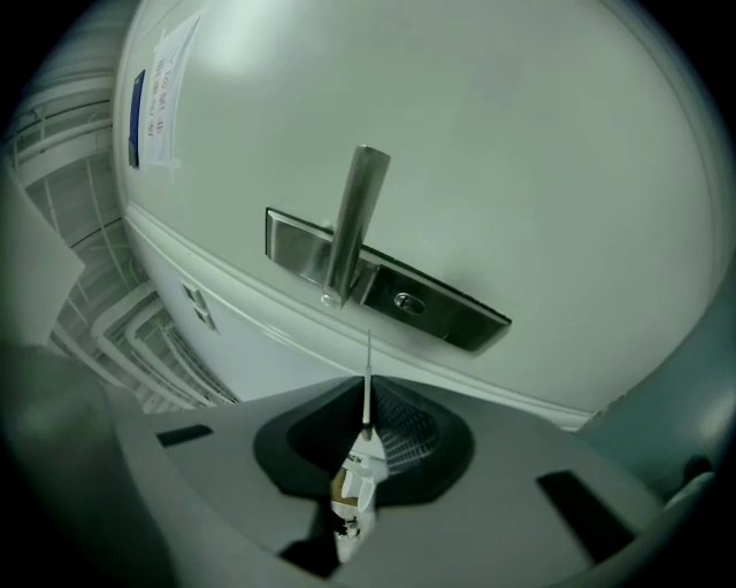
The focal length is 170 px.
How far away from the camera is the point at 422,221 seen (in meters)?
0.153

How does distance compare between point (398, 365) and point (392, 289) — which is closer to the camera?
point (392, 289)

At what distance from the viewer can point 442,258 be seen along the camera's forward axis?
16.9 centimetres

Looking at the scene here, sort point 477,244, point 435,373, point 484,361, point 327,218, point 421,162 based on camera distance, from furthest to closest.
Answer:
1. point 435,373
2. point 484,361
3. point 327,218
4. point 477,244
5. point 421,162

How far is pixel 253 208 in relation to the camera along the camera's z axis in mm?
191

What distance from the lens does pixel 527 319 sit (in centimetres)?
17.5

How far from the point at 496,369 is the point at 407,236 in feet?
0.867

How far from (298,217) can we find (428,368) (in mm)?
299

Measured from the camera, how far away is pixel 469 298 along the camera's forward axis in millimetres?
182

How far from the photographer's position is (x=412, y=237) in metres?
0.165

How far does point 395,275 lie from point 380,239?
4.1 cm

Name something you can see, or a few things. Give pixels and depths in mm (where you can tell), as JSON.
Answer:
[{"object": "key", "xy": [368, 386]}, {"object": "round keyhole", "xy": [405, 301], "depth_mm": 199}, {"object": "handle", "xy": [351, 224], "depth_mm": 114}]

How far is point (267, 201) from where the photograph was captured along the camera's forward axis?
181 mm

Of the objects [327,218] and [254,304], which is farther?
[254,304]

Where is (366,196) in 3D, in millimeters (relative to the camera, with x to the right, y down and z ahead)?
(-2, -61, 102)

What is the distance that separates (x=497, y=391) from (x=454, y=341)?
0.200 meters

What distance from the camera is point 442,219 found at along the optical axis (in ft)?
0.485

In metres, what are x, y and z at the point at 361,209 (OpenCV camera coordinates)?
(-0.005, -0.055, 0.108)
